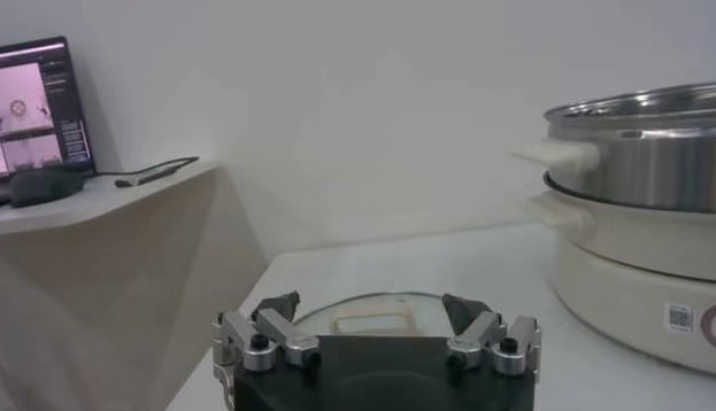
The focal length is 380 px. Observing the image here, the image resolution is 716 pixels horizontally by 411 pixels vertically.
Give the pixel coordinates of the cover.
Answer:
(360, 310)

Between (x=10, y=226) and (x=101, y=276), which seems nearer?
(x=10, y=226)

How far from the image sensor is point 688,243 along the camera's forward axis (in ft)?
0.964

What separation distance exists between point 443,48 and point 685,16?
377 mm

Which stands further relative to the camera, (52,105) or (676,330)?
(52,105)

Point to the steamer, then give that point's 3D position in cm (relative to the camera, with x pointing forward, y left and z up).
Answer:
(645, 145), at (30.0, -23.1, 4.8)

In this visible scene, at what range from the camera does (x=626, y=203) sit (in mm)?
321

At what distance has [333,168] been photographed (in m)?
0.708

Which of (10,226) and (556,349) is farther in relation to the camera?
(10,226)

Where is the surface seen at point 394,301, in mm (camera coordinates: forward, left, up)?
(510, -50, -130)

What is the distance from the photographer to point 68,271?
2.690 feet

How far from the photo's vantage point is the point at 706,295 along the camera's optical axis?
29.4 cm

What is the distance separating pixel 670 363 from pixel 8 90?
3.466 ft

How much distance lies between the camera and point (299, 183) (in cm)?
72.3

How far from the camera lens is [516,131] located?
26.03 inches

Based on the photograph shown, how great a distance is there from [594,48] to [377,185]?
16.82 inches

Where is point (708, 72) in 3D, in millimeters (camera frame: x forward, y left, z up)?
(603, -564, 213)

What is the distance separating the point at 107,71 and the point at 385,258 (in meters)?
0.622

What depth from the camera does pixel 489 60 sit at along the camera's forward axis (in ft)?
2.092
